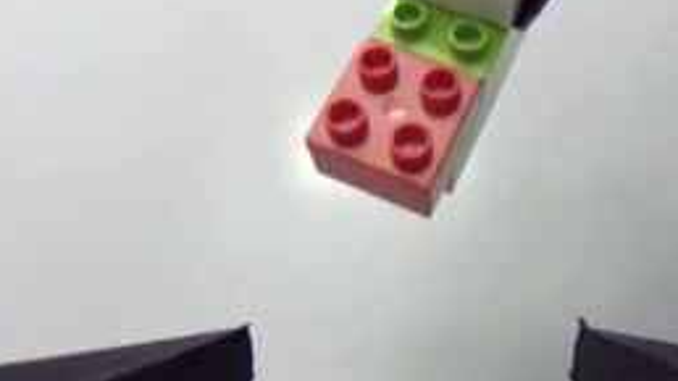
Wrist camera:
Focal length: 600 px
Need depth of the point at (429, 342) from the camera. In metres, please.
0.284 metres.
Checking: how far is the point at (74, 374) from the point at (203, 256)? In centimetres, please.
25.7 centimetres.
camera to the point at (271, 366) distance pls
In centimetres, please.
29.1 centimetres.
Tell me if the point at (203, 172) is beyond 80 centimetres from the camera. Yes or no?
No.
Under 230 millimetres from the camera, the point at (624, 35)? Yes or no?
No.
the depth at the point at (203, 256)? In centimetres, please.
32.4 centimetres.
